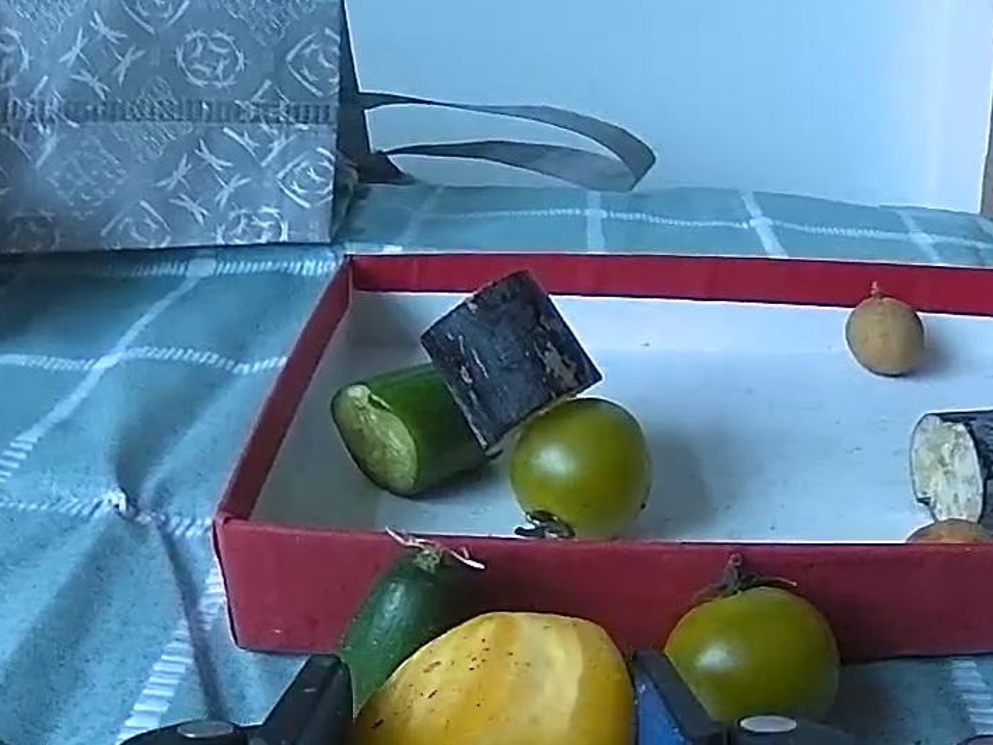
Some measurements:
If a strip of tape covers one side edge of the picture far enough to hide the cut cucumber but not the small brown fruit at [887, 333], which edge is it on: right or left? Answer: left
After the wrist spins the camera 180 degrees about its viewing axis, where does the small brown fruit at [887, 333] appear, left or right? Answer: left
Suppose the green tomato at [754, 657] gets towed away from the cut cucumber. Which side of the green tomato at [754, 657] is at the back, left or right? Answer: left
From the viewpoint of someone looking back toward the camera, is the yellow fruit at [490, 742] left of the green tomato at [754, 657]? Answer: no
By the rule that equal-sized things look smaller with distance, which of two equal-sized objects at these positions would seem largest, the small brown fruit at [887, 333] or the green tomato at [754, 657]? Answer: the green tomato
